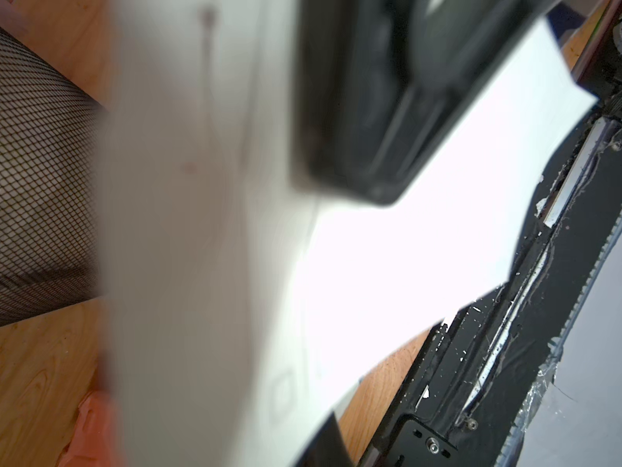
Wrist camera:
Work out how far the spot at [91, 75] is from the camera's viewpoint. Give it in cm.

34.2

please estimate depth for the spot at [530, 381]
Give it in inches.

12.1

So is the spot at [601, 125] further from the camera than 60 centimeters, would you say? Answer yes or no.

no

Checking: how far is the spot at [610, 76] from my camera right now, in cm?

33.1

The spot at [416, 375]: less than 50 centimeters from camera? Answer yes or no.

yes

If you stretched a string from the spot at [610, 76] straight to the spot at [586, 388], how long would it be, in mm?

349

